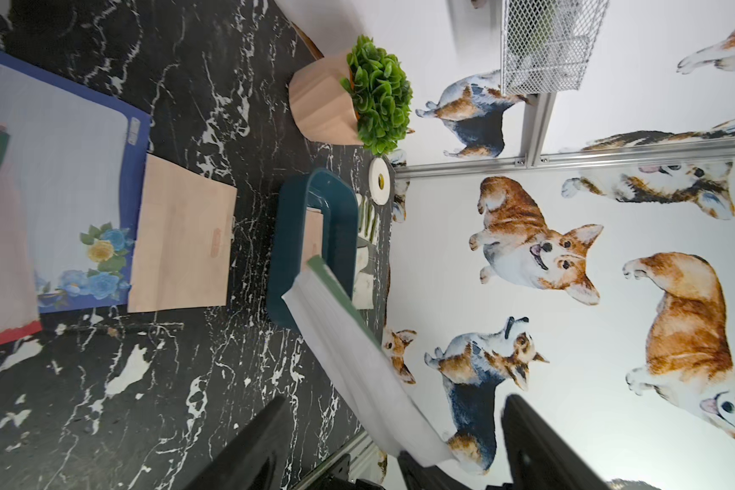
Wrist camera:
the peach-tan stationery sheet at pixel (x=179, y=276) width (real)	4 inches
viewer distance to the peach-tan stationery sheet at pixel (x=179, y=276)	12 inches
estimated depth of the dark teal storage box	16 inches
